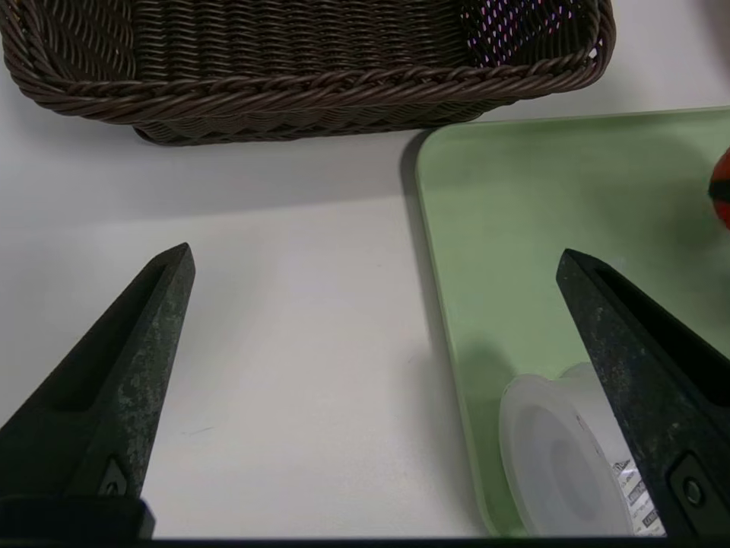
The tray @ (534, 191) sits 342 mm from the camera.
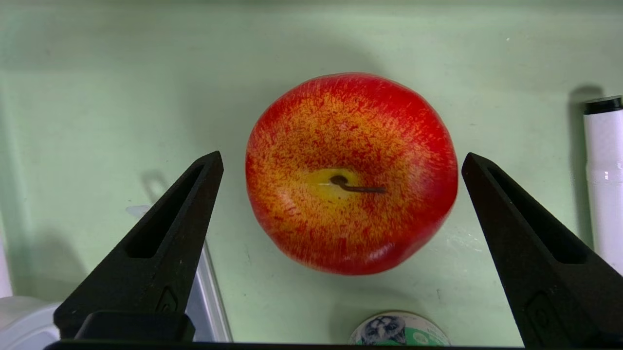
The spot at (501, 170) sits 103 mm from the camera.
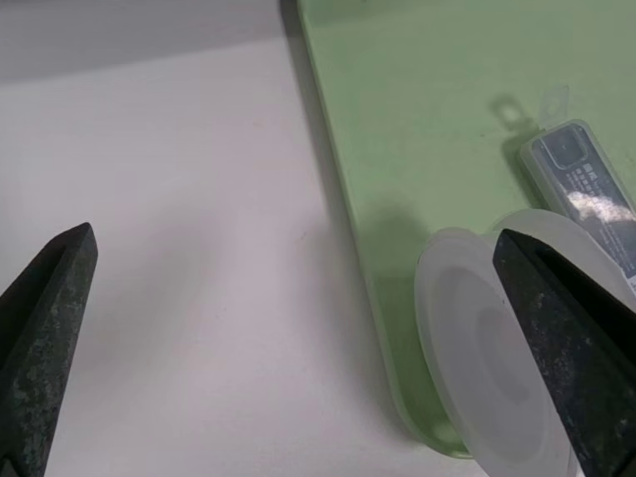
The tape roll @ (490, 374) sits 221 mm from the camera.
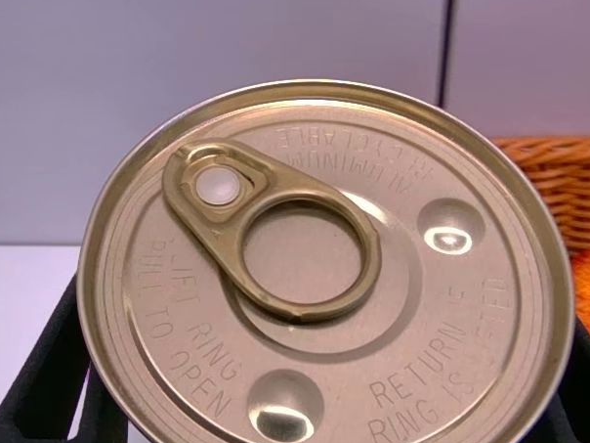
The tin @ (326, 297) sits 89 mm from the camera.
